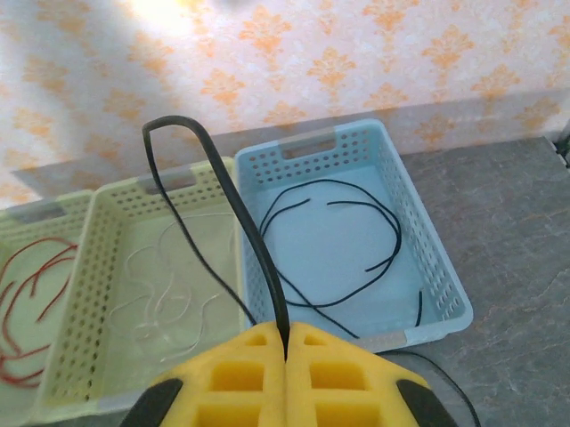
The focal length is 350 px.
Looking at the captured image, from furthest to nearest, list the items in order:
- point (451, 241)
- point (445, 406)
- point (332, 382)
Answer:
point (451, 241) > point (445, 406) > point (332, 382)

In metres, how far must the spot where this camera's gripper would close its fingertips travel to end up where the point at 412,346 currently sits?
0.33

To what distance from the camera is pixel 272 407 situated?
0.182 ft

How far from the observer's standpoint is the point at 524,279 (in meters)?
0.40

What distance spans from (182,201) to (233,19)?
265 mm

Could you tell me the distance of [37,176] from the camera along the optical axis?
0.58 metres

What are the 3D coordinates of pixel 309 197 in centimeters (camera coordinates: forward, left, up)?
(52.0, -3.1, 1.9)

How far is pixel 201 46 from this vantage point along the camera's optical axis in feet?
1.36

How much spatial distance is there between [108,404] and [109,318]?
0.505 ft

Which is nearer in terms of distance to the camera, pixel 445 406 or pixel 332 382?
pixel 332 382

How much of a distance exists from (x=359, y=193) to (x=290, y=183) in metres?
0.11

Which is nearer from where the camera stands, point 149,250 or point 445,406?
point 445,406

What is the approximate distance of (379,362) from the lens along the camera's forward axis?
70 mm

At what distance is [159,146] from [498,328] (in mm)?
507

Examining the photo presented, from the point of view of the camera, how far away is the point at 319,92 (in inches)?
18.37

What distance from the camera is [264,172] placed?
20.37 inches

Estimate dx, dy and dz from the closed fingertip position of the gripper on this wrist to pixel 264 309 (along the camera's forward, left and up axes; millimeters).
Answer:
(320, 30, -82)

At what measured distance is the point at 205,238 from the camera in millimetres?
507

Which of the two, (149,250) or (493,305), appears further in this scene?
(149,250)

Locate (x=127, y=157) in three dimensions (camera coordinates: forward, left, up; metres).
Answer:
(0.551, 0.256, 0.084)

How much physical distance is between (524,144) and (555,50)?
13.5cm

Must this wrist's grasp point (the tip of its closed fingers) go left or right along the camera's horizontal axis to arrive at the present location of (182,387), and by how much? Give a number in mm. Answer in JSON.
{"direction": "left", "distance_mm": 19}

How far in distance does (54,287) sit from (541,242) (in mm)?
660

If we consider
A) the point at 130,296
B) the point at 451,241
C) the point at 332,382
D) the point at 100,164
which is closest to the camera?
the point at 332,382

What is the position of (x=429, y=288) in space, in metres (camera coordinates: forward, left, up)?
(0.394, -0.160, -0.089)

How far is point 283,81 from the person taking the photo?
45.3cm

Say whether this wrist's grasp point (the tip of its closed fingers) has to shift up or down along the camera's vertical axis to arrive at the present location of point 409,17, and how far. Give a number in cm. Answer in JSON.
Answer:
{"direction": "up", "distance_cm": 25.5}
